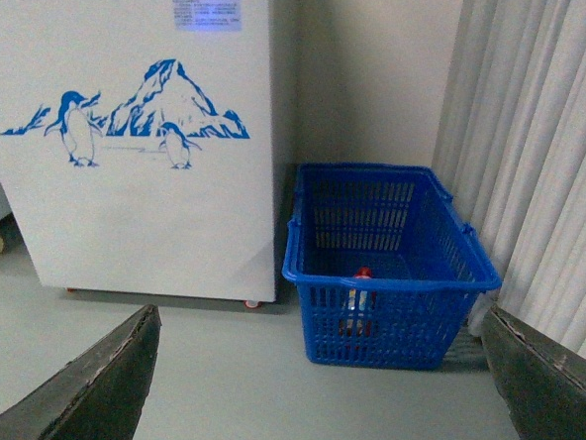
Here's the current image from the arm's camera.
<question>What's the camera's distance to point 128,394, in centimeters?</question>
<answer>8.3</answer>
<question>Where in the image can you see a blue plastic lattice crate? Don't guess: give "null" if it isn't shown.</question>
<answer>414,331</answer>
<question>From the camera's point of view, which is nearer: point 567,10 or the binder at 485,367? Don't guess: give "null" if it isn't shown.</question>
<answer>null</answer>
